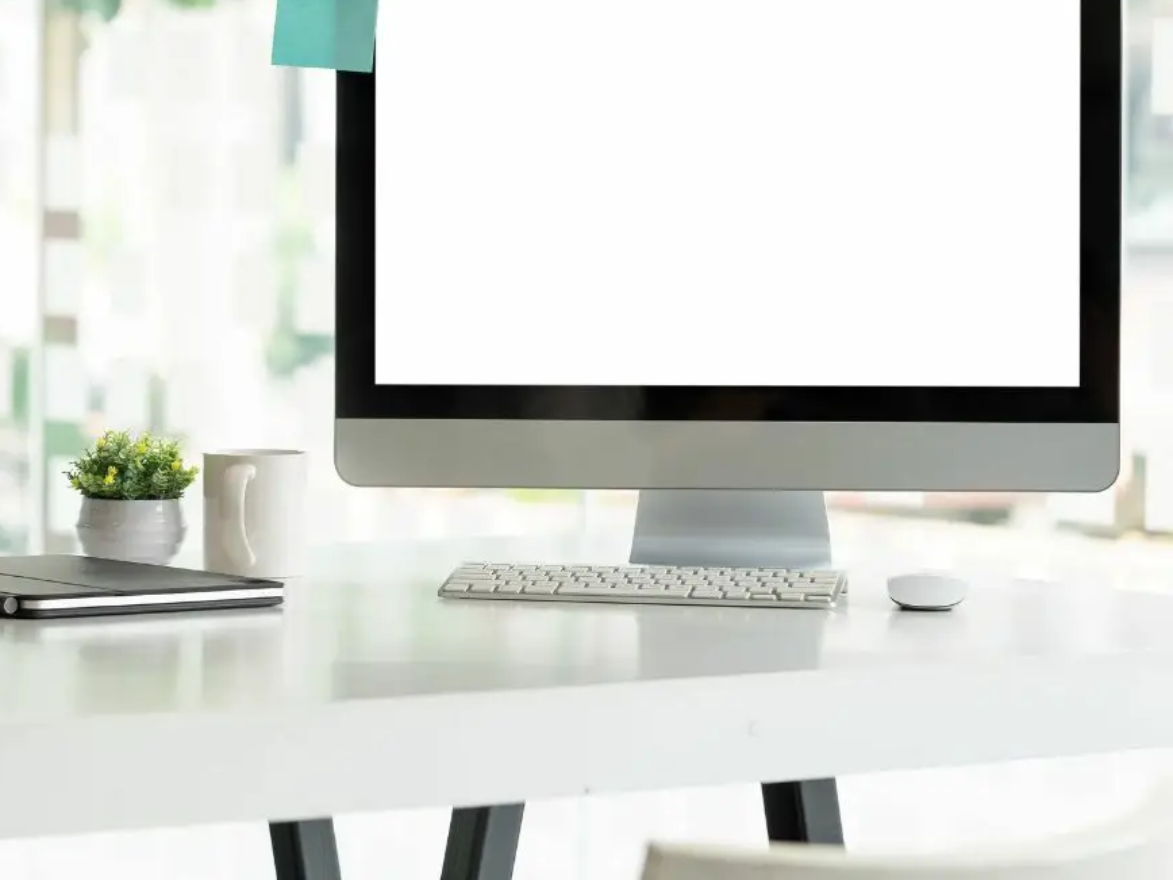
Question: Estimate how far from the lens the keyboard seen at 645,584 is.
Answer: About 6.5 feet from the camera.

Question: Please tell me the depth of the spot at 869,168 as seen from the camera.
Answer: 7.0 feet, roughly.

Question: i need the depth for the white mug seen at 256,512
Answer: It's 6.9 feet away.

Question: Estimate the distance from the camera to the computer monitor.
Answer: 7.0 feet or so.

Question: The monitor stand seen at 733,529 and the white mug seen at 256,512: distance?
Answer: It's about 1.2 feet.

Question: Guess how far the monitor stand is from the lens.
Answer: The camera is 7.1 feet from the monitor stand.

